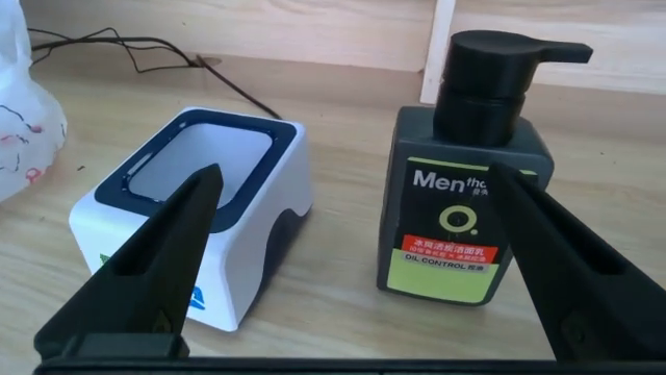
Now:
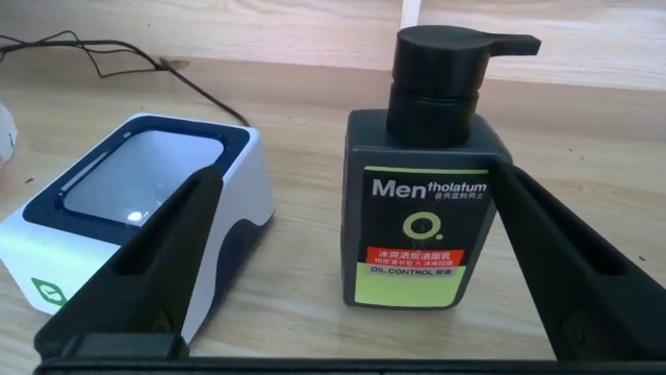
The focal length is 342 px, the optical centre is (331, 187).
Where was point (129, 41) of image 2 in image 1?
[165, 38]
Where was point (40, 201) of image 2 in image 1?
[108, 184]
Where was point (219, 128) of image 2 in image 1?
[267, 123]
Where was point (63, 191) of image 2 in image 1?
[129, 175]
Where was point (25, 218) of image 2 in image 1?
[97, 199]
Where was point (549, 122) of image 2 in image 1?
[580, 126]
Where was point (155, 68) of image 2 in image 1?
[189, 64]
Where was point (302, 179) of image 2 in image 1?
[336, 174]
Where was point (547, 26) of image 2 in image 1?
[579, 29]
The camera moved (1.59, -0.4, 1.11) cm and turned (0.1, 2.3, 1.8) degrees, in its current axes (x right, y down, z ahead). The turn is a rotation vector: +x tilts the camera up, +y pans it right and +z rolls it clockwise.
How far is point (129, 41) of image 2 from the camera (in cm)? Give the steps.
Same point in image 1: (165, 38)
Lens distortion: small
Corrected for the turn = (165, 38) rotated by (-0.1, -2.3, -1.8) degrees = (143, 41)
Disparity in x = 143 - 129 = 14 px
Pixels from centre = 143 - 331 = -188 px
Depth = (focal length * move right - pixels from centre * move ahead) / disparity = (342 * 1.59 - (-188) * 1.11) / 14 = (543.78 - (-208.68)) / 14 = 752.46 / 14 = 53.7 cm
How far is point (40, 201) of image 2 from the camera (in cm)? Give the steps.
Same point in image 1: (108, 184)
Lens distortion: small
Corrected for the turn = (108, 184) rotated by (-0.1, -2.3, -1.8) degrees = (88, 192)
Disparity in x = 88 - 40 = 48 px
Pixels from centre = 88 - 331 = -243 px
Depth = (focal length * move right - pixels from centre * move ahead) / disparity = (342 * 1.59 - (-243) * 1.11) / 48 = (543.78 - (-269.73)) / 48 = 813.51 / 48 = 16.9 cm
